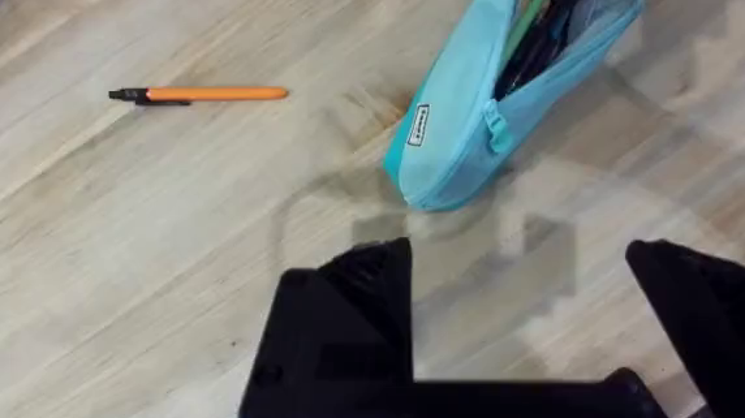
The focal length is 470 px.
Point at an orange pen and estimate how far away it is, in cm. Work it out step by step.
Location: (202, 94)
Opposite edges: (110, 97), (287, 95)
Span in the image = √((287 − 110)² + (97 − 95)²) = 177 px
Actual span ≈ 14.7 cm
Distance = focal length × actual span ÷ span in the image = 470 × 14.7 ÷ 177 = 39.0 cm
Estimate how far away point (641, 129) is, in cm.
41.3
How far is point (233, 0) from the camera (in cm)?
40.2
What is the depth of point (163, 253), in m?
0.40
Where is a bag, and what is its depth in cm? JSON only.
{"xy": [456, 146], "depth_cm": 32.0}
